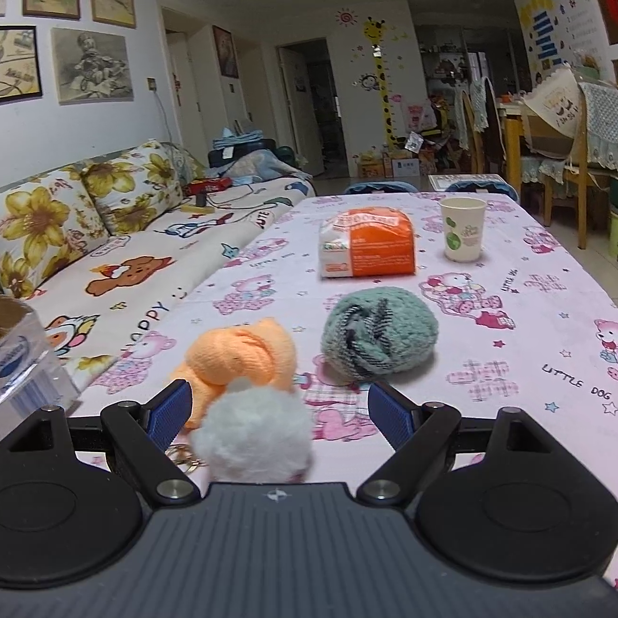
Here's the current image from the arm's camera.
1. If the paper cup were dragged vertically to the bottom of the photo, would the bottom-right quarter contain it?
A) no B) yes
B
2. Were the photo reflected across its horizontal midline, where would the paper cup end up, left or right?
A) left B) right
B
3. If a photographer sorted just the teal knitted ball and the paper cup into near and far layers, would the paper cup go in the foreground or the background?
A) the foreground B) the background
B
